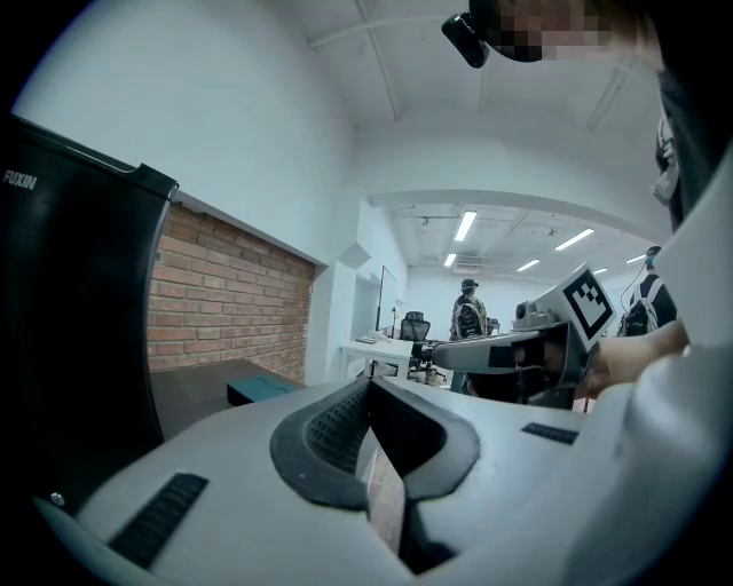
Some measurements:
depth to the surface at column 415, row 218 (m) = 3.34
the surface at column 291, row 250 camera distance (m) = 1.03
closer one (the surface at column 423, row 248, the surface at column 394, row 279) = surface at column 394, row 279
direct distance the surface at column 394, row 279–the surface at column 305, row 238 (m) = 2.21
